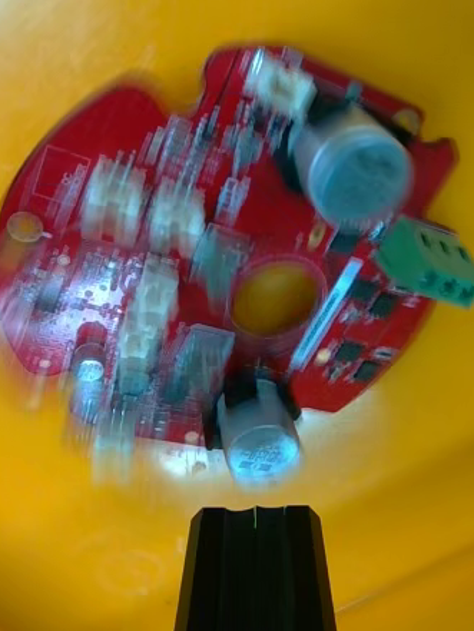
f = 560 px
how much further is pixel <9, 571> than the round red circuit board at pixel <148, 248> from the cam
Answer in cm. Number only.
6.0
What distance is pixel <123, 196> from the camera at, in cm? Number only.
10.3
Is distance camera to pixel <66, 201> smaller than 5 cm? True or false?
false
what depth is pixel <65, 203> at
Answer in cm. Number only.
10.3
